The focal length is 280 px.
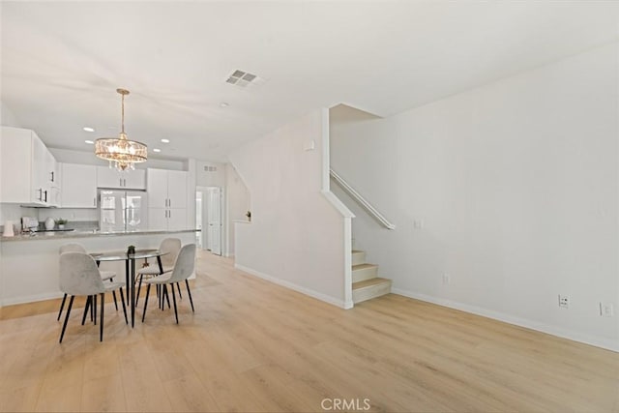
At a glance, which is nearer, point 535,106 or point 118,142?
point 535,106

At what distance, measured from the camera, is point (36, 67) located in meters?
2.97

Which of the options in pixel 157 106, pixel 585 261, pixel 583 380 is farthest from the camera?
pixel 157 106

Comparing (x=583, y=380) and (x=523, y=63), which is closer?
(x=583, y=380)

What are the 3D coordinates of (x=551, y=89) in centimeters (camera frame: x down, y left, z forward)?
(-125, -258, 299)

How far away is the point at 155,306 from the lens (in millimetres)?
3891

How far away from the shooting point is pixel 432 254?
4039 mm

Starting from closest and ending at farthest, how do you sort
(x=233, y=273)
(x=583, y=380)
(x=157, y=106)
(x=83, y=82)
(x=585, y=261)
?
1. (x=583, y=380)
2. (x=585, y=261)
3. (x=83, y=82)
4. (x=157, y=106)
5. (x=233, y=273)

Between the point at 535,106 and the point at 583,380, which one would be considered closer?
the point at 583,380

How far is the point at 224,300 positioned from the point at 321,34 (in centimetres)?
362

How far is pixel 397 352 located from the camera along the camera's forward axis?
258 centimetres

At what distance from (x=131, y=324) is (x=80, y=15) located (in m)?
3.04

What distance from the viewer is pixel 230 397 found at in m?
1.97

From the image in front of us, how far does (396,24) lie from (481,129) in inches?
76.2

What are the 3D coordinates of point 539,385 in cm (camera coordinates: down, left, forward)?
(133, -171, 210)

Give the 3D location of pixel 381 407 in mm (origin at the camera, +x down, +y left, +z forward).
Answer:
(1337, -479, 1870)

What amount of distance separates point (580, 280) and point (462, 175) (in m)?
1.62

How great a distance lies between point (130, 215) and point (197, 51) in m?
5.43

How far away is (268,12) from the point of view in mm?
2211

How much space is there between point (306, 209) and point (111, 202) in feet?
16.5

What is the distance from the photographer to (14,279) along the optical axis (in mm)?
4004

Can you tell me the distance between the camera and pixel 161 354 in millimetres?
2553

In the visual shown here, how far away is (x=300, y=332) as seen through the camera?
3035 millimetres
